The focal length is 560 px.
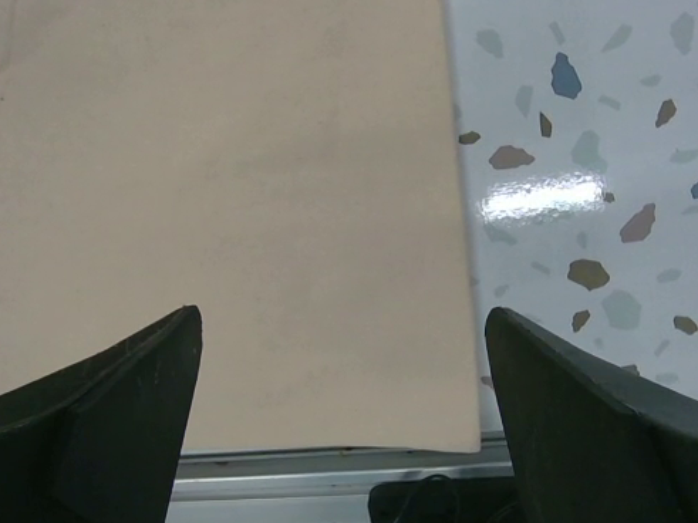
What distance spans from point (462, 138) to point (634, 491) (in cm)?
22.1

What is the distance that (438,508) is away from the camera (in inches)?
13.37

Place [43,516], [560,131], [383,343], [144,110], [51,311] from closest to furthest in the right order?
[43,516]
[560,131]
[144,110]
[383,343]
[51,311]

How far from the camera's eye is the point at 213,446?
35.7 cm

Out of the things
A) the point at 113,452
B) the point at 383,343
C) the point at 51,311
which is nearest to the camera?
the point at 113,452

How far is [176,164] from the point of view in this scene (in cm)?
29.5

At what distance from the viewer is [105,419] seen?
0.091 metres

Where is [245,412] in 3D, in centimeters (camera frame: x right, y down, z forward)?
(-6.3, 9.2, 34.2)

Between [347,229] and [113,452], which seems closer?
[113,452]

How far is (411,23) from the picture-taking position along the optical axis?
0.258 meters

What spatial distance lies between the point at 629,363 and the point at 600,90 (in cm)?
14.5

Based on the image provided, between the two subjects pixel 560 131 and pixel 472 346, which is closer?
pixel 560 131

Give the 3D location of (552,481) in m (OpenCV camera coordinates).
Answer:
(0.037, 0.040, 0.102)

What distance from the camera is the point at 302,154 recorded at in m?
0.285

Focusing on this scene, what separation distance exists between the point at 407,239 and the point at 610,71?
124 mm

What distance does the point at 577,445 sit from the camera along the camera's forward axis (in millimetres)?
91

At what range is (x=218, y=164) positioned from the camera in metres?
0.293

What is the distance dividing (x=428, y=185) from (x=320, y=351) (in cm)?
11.3

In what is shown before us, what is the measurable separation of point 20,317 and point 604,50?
0.356 meters

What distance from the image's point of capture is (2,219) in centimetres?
32.0

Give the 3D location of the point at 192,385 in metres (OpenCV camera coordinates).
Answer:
(-0.039, 0.031, 0.141)

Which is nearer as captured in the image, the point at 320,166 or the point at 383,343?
the point at 320,166
